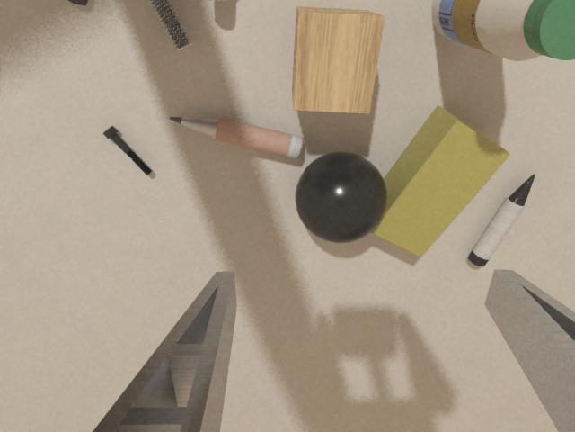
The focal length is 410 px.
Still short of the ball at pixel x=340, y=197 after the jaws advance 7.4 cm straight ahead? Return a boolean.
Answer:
True
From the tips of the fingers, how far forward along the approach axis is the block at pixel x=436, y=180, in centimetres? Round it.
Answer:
18 cm.
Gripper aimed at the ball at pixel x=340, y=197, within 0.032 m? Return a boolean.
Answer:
False
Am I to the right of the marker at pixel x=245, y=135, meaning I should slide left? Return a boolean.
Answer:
True
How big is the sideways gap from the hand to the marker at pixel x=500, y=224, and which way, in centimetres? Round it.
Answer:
Right: 16 cm.
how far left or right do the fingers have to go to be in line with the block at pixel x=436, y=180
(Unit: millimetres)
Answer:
Right: 86 mm.
